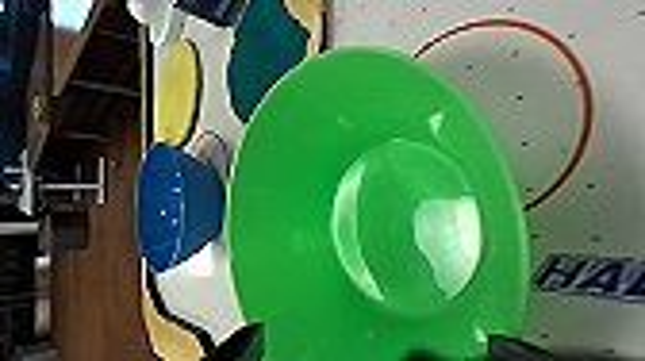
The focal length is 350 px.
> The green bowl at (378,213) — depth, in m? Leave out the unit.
0.235
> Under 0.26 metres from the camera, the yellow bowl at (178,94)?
No.
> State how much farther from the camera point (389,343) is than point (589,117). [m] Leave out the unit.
0.046
